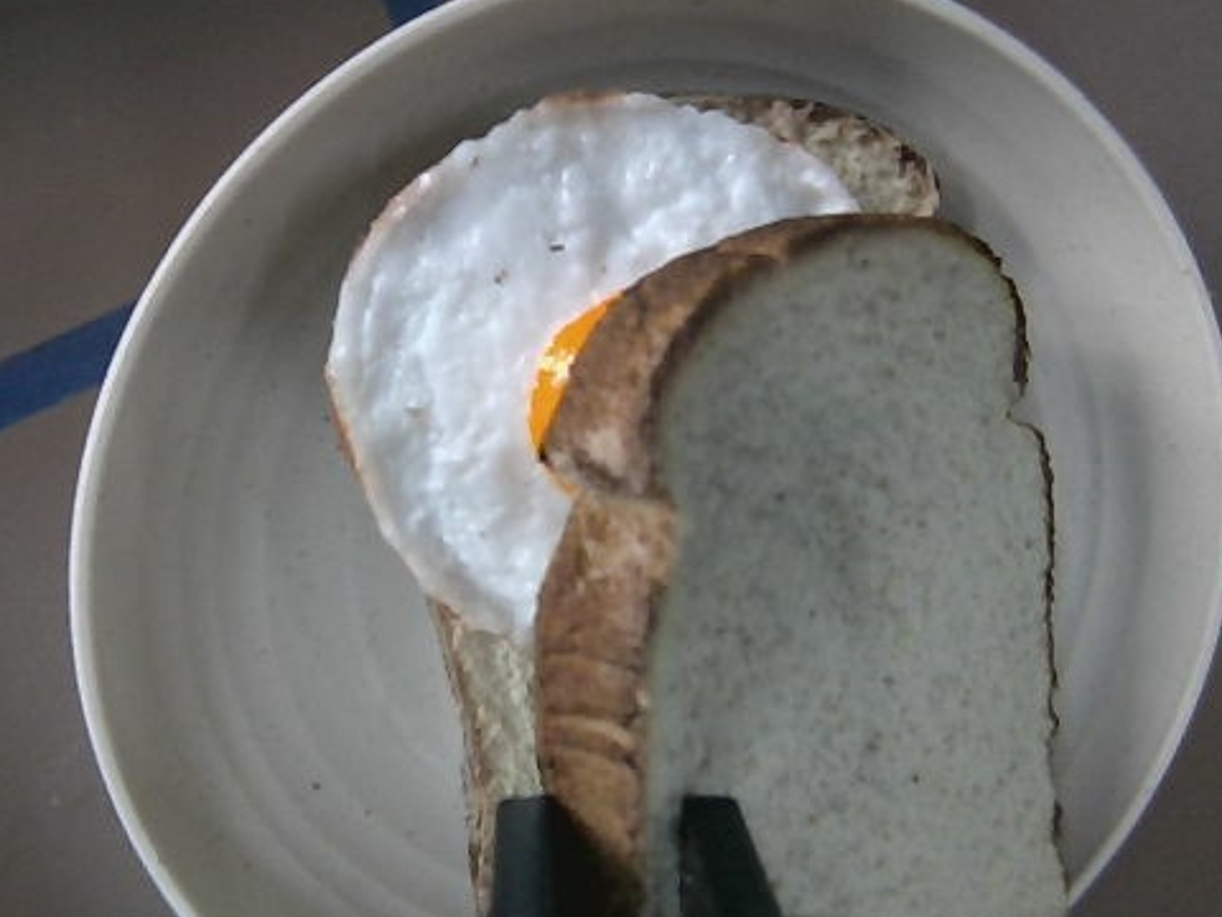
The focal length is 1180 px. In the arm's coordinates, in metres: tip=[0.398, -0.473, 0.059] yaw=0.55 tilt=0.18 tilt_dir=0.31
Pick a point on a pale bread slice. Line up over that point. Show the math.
Pale bread slice: pixel (831, 676)
Where the gripper would land: (616, 869)
Offset right in the image ≈ 0.028 m
Offset up in the image ≈ 0.026 m
Image right, in the arm's axes = (cos(yaw), sin(yaw)) = (cos(0.55), sin(0.55)) = (0.853, 0.523)
Image up, in the arm's axes = (-sin(yaw), cos(yaw)) = (-0.523, 0.853)
Move = offset right * image right + offset up * image up = 0.028 * (0.853, 0.523) + 0.026 * (-0.523, 0.853) = (0.010, 0.037) m
Target = tip + move = (0.398, -0.473) + (0.010, 0.037) = (0.408, -0.436) m
Distance to move = sqrt(0.010^2 + 0.037^2) = 0.038 m
Lined up before the move (within 0.02 m)? 0.038 >= 0.02, so no
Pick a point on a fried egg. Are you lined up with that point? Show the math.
Fried egg: pixel (462, 319)
Where the gripper would land: (616, 869)
Offset right in the image ≈ -0.015 m
Offset up in the image ≈ 0.073 m
Image right, in the arm's axes = (cos(yaw), sin(yaw)) = (cos(0.55), sin(0.55)) = (0.853, 0.523)
Image up, in the arm's axes = (-sin(yaw), cos(yaw)) = (-0.523, 0.853)
Move = offset right * image right + offset up * image up = -0.015 * (0.853, 0.523) + 0.073 * (-0.523, 0.853) = (-0.051, 0.054) m
Target = tip + move = (0.398, -0.473) + (-0.051, 0.054) = (0.347, -0.419) m
Distance to move = sqrt((-0.051)^2 + 0.054^2) = 0.074 m
Lined up (within 0.02 m)? 0.074 >= 0.02, so no
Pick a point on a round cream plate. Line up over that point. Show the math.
Round cream plate: pixel (146, 599)
Where the gripper would land: (616, 869)
Offset right in the image ≈ -0.064 m
Offset up in the image ≈ 0.031 m
Image right, in the arm's axes = (cos(yaw), sin(yaw)) = (cos(0.55), sin(0.55)) = (0.853, 0.523)
Image up, in the arm's axes = (-sin(yaw), cos(yaw)) = (-0.523, 0.853)
Move = offset right * image right + offset up * image up = -0.064 * (0.853, 0.523) + 0.031 * (-0.523, 0.853) = (-0.071, -0.007) m
Target = tip + move = (0.398, -0.473) + (-0.071, -0.007) = (0.327, -0.480) m
Distance to move = sqrt((-0.071)^2 + (-0.007)^2) = 0.071 m
Lined up before the move (within 0.02 m)? 0.071 >= 0.02, so no
